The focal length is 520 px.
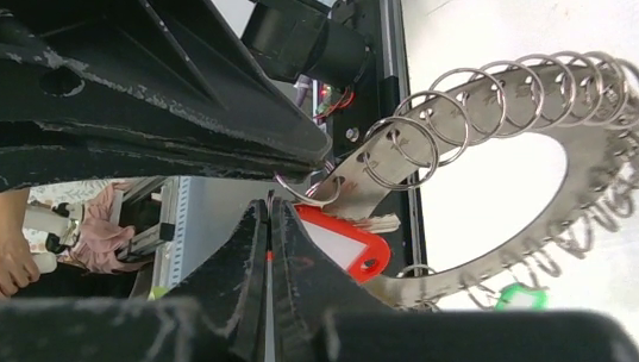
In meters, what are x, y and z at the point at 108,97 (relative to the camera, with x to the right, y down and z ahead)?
(-0.052, -0.021, 0.121)

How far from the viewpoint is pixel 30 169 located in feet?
0.405

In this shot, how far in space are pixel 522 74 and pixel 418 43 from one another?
351 millimetres

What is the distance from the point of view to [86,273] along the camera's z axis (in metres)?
1.089

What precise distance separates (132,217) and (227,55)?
3.078 ft

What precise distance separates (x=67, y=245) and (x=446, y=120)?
1.052 metres

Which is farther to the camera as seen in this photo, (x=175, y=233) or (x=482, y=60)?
(x=175, y=233)

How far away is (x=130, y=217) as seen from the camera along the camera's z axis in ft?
3.374

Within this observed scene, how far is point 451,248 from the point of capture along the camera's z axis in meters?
0.406

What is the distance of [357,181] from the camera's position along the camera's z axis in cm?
16.1

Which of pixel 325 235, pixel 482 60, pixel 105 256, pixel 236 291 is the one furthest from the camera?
pixel 105 256

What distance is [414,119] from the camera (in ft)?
0.484

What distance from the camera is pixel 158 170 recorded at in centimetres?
14.0

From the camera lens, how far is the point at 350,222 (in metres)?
0.175

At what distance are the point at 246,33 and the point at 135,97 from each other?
1.179 feet

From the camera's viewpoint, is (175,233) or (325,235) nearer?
(325,235)

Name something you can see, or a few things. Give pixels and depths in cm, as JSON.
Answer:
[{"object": "green key", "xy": [518, 295], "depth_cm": 33.5}, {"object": "red key", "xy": [348, 244], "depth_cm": 17.6}]

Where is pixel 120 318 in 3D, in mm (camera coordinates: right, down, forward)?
(-13, 9, 32)
